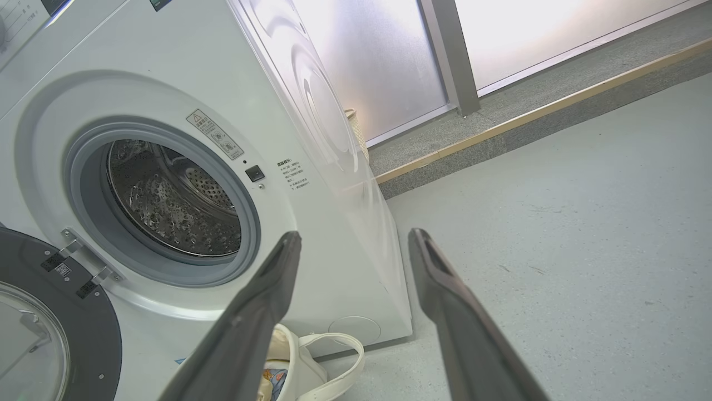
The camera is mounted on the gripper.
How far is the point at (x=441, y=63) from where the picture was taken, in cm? 115 cm
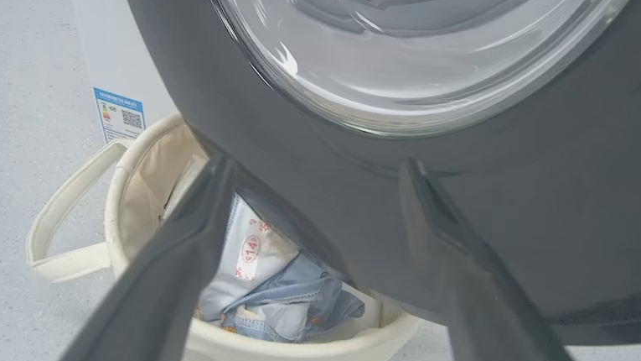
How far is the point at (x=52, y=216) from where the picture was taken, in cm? 42 cm
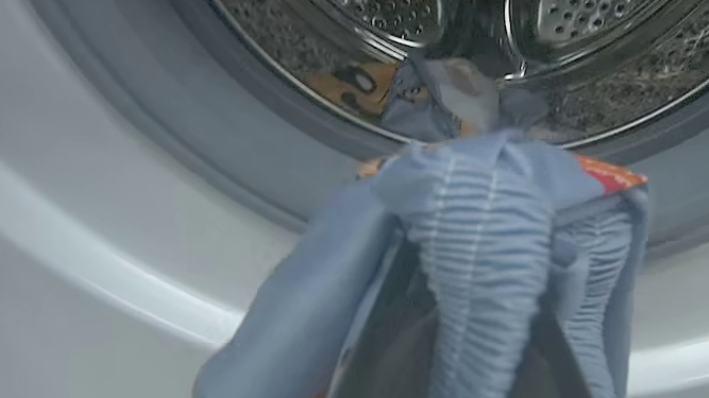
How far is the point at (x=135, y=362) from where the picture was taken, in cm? 31 cm
